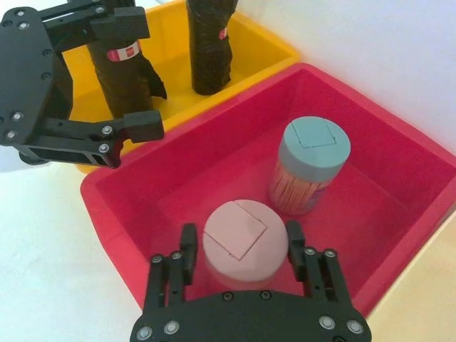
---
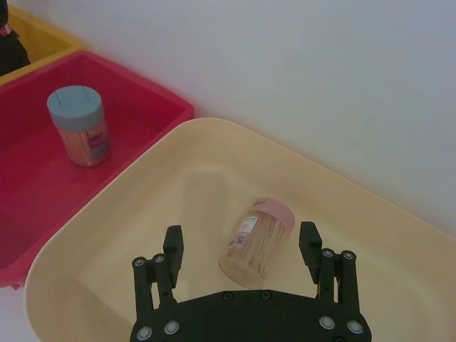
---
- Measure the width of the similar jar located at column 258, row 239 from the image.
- 1.8 in.
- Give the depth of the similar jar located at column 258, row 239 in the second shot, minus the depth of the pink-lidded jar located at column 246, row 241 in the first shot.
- 4.8 in.
